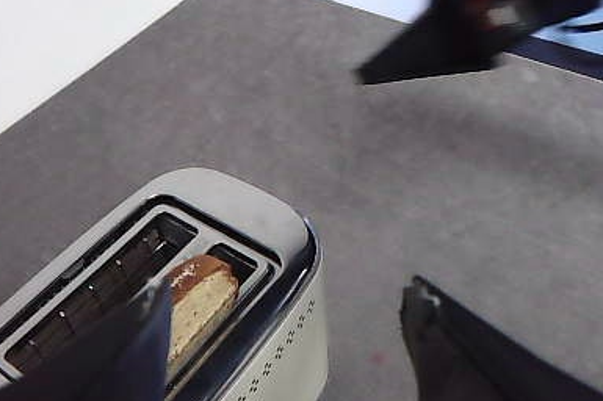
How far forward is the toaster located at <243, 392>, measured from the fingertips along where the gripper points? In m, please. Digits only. 0.240
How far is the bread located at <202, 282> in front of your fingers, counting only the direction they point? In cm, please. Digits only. 25.2
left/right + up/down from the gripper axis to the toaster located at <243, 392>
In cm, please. left: 2.8; down: 21.2
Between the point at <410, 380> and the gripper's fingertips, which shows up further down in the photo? the point at <410, 380>
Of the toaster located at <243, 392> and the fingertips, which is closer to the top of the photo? the fingertips
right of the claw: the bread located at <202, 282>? no
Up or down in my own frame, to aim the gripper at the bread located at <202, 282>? down
